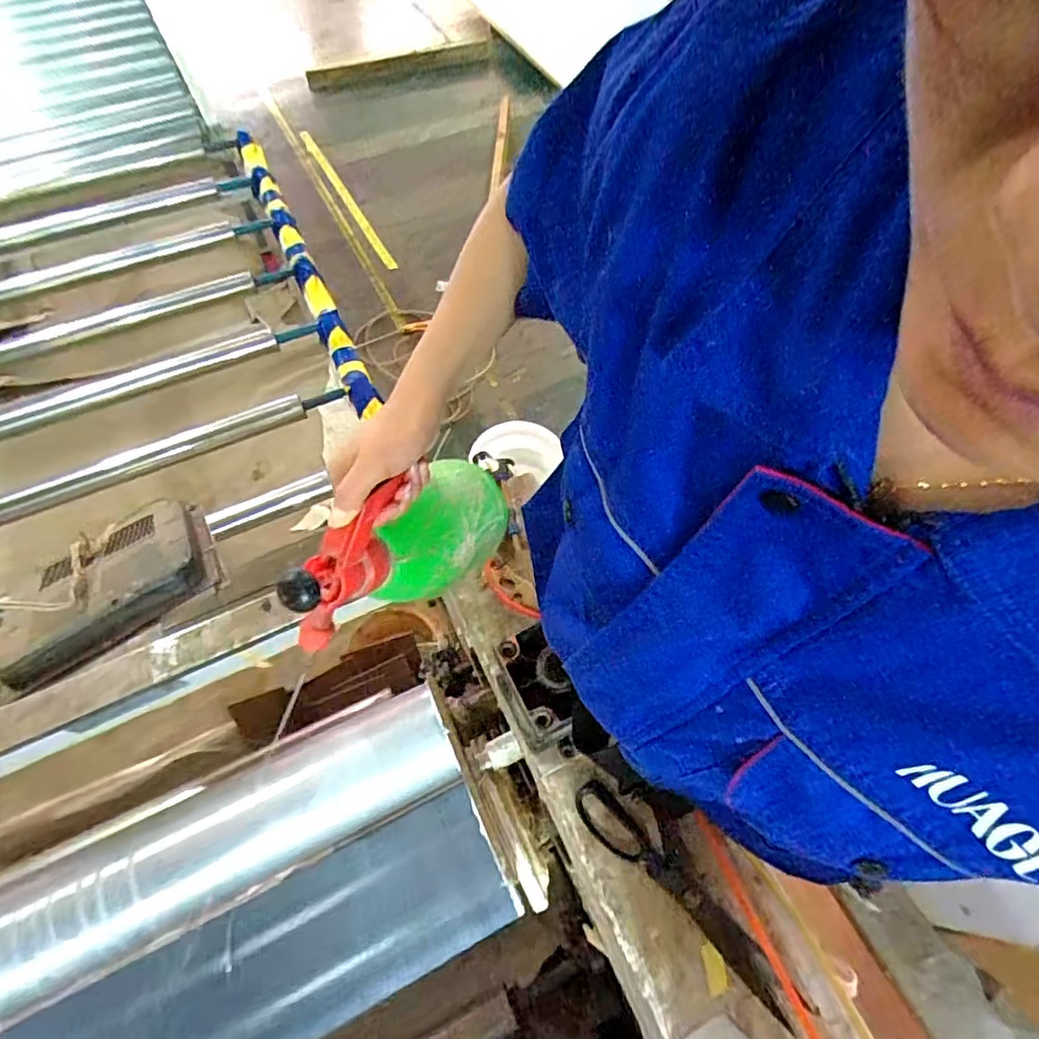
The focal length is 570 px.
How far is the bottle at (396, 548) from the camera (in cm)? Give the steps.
Edges: (279, 599), (505, 496)
Actual size: about 22.3 cm
Size in pixels = sqrt((505 - 279)^2 + (599 - 496)^2) = 248 px
Distance from the camera = focal length * actual size / size in pixels = 570 * 22.3 / 248 = 51.3 cm
